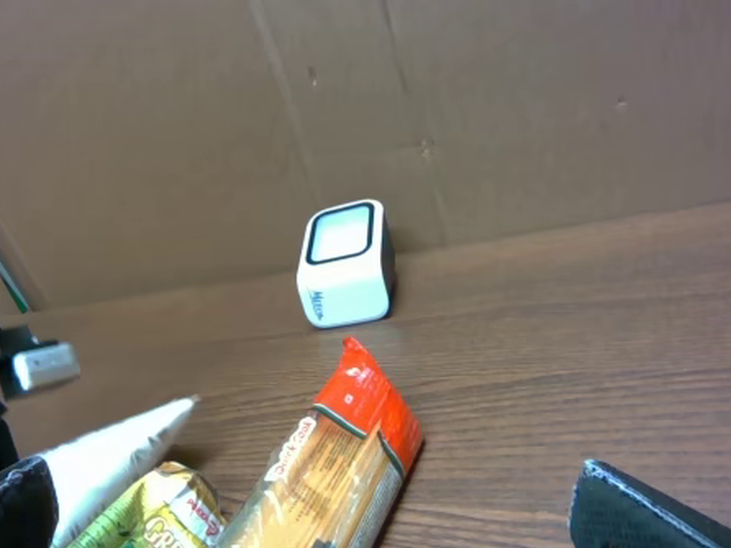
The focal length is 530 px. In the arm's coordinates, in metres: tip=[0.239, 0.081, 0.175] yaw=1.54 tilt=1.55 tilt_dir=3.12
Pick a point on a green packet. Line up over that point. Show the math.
Green packet: pixel (149, 535)
Where the gripper would land: below the picture
Error right in the picture ≈ -0.155 m
Error up in the picture ≈ 0.150 m
Picture right, in the arm's axes = (cos(yaw), sin(yaw)) = (cos(1.54), sin(1.54)) = (0.031, 1.000)
Picture up, in the arm's axes = (-sin(yaw), cos(yaw)) = (-1.000, 0.031)
Move = error right × picture right + error up × picture up = -0.155 × (0.031, 1.000) + 0.150 × (-1.000, 0.031) = (-0.155, -0.150) m
New position = tip + move = (0.239, 0.081) + (-0.155, -0.150) = (0.084, -0.069) m
Distance to move = √((-0.155)² + (-0.150)²) = 0.216 m
Lined up before the move (within 0.02 m)? 0.216 ≥ 0.02, so no
